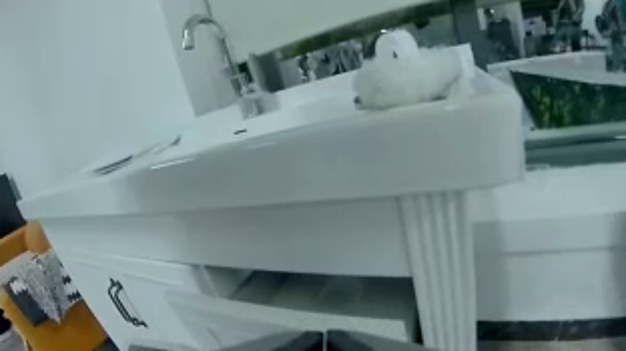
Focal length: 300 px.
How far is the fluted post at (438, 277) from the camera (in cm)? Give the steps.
Actual span ≈ 4.7 cm
Opposite edges: (413, 281), (475, 272)
Span in the image = √((475 − 413)² + (281 − 272)²) = 63 px
Depth = focal length × actual span ÷ span in the image = 300 × 4.7 ÷ 63 = 22.4 cm
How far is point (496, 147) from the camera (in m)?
0.138
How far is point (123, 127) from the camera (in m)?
1.097
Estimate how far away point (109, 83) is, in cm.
103.7
